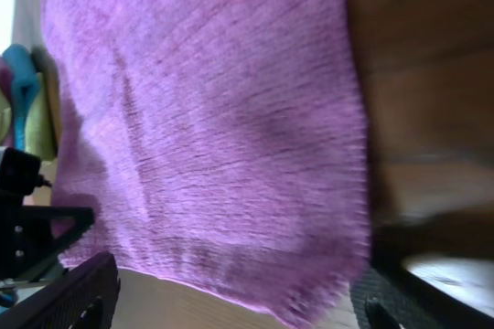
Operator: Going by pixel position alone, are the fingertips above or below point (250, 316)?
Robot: above
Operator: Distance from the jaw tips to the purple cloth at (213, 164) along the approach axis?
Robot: ~0.053 m
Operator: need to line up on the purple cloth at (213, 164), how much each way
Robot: left 0.007 m, then up 0.013 m
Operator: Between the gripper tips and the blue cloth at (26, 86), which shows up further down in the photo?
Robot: the gripper tips
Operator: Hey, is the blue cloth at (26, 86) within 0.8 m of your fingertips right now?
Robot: yes
